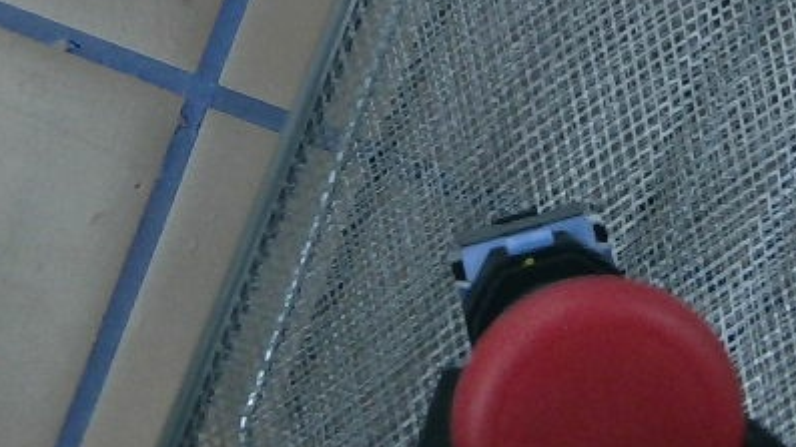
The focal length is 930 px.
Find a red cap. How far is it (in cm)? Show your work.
Position in the image: (598, 405)
Edges: (452, 421), (742, 421)
Apparent size = 742 - 452 = 290 px
Actual size ≈ 4.1 cm
Depth = focal length · actual size / apparent size = 930 · 4.1 / 290 = 13.1 cm
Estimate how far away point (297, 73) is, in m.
0.38
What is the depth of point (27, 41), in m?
0.38
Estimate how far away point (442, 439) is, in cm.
13.4
